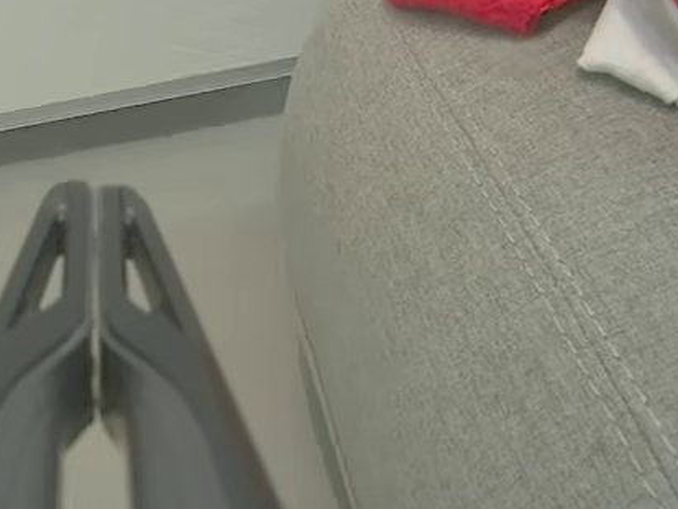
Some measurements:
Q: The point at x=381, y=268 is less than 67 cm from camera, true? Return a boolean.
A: True
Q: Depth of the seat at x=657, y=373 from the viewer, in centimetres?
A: 24.2 cm.
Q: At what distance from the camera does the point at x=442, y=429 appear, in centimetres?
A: 28.7 cm.
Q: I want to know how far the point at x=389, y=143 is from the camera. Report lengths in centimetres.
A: 33.4 cm.
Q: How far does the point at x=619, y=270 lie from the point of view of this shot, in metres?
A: 0.259 m.
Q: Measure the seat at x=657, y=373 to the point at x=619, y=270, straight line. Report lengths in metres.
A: 0.031 m.
